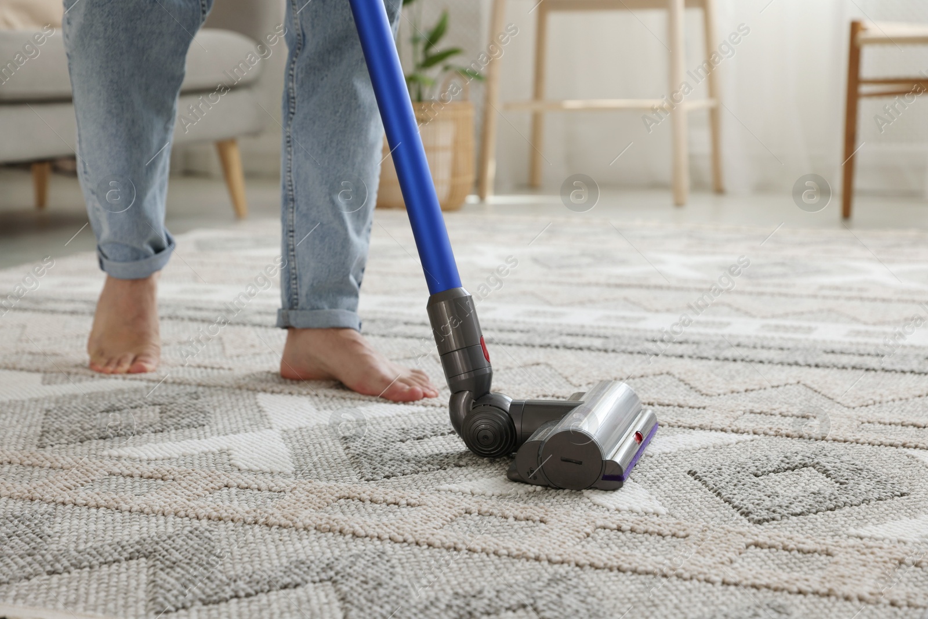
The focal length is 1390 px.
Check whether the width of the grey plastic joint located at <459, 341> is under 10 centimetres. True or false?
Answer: true
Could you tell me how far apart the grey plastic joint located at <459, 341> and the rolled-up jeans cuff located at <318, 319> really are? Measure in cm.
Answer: 38.6 centimetres
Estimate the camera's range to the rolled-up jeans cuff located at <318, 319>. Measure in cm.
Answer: 189.5 centimetres
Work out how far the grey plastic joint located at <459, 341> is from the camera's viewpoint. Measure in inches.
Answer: 61.5 inches
